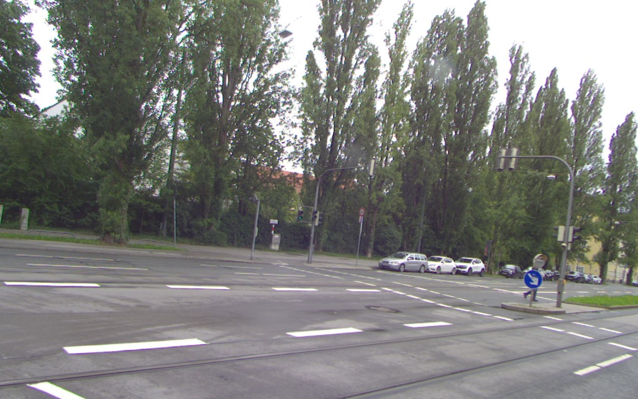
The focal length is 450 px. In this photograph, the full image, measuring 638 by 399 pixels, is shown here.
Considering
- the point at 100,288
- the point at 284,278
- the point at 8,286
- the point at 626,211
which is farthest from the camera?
the point at 626,211

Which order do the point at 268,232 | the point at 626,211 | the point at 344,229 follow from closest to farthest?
the point at 268,232, the point at 344,229, the point at 626,211

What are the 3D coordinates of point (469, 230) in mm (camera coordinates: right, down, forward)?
(18636, 3706, 54539)

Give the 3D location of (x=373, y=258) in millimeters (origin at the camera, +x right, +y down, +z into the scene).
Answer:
(5174, 5332, 41681)

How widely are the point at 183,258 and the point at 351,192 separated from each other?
2339 centimetres

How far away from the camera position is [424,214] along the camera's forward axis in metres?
56.4

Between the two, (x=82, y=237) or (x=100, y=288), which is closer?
(x=100, y=288)

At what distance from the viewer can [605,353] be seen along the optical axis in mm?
8052

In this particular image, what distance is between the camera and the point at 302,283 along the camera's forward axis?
13866 millimetres

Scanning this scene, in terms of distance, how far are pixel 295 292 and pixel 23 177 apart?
19.3m

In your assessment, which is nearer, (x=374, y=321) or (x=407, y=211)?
(x=374, y=321)

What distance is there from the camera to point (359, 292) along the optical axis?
13643mm

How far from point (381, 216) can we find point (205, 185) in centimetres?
1835

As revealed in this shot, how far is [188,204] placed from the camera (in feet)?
99.0

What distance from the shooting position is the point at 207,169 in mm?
29475

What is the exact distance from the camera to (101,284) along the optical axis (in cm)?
913

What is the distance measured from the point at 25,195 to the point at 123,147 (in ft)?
35.8

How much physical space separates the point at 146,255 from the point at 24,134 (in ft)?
36.7

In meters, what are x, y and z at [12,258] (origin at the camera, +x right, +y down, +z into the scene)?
(-8.35, 1.55, 12.22)

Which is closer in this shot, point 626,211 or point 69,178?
point 69,178

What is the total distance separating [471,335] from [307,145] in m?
32.5

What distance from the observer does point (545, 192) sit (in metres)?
71.7

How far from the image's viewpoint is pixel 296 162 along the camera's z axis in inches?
1503
